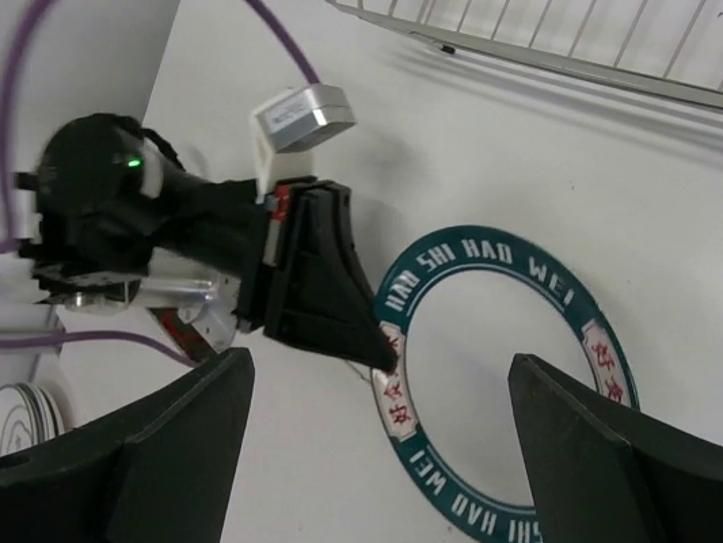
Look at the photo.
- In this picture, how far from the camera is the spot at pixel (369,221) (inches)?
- I'd say 18 in.
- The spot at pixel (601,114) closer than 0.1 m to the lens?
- Nope.
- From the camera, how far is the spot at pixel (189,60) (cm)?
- Roughly 66 cm.
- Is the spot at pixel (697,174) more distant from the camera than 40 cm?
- Nope.
